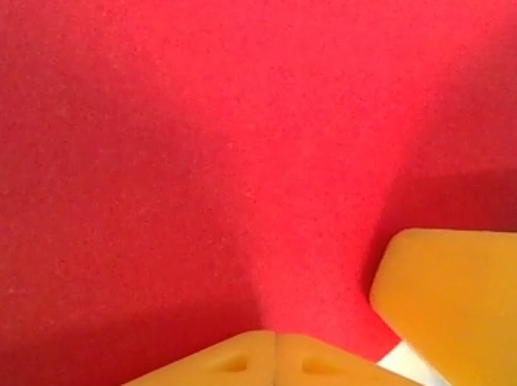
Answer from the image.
the red paper sheet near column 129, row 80 depth estimate:
7.7cm
the red paper sheet L/R of the fingertips:
left
Up/down to aim the fingers at the red paper sheet (camera frame):
up
